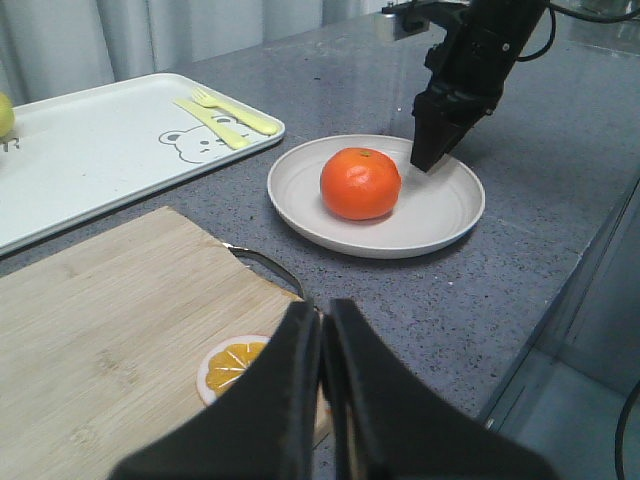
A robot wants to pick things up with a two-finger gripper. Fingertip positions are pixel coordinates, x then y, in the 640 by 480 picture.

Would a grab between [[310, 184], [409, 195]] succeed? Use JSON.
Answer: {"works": true}

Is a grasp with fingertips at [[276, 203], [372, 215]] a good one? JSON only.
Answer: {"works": false, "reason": "slips"}

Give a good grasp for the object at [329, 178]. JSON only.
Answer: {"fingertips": [[313, 181], [407, 196]]}

